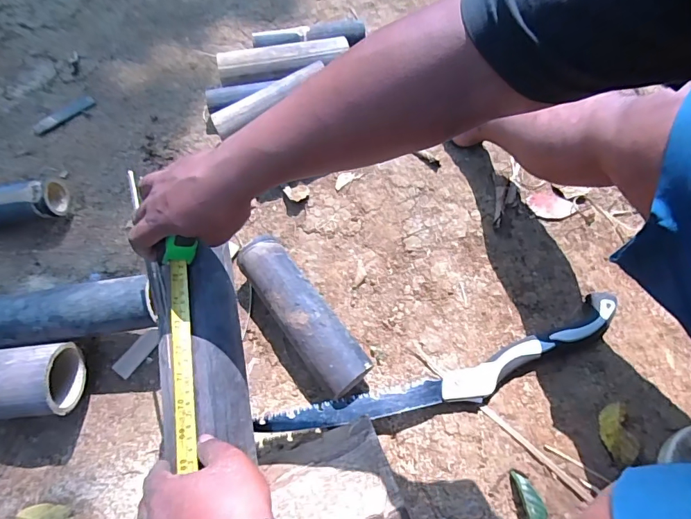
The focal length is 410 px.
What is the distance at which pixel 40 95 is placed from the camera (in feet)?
3.279

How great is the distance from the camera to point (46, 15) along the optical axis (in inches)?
46.57

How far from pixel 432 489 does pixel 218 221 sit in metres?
0.451

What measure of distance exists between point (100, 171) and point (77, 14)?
681 mm

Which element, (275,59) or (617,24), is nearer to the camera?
(617,24)

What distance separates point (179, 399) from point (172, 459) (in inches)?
2.13

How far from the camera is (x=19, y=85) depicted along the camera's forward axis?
102.3 cm

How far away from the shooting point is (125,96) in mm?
981

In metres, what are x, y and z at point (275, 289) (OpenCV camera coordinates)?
(-0.107, 0.045, 0.633)

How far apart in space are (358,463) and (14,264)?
2.247 ft

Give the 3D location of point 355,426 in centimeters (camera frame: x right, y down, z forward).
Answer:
(1.2, 20.6, 52.6)

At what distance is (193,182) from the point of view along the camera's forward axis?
0.360m

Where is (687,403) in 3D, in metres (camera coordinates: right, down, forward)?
(0.504, 0.211, 0.621)

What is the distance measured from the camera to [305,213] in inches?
31.00

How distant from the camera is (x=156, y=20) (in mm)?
1155

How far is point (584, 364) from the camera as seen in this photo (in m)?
0.644

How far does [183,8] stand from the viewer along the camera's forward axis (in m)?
1.207

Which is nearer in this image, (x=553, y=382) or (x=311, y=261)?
(x=553, y=382)

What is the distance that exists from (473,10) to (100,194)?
805mm

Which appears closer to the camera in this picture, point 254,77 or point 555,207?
point 555,207

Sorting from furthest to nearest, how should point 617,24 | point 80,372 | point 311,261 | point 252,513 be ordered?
1. point 311,261
2. point 80,372
3. point 252,513
4. point 617,24

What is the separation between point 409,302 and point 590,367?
288 millimetres

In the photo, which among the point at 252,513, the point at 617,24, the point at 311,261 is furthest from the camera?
the point at 311,261
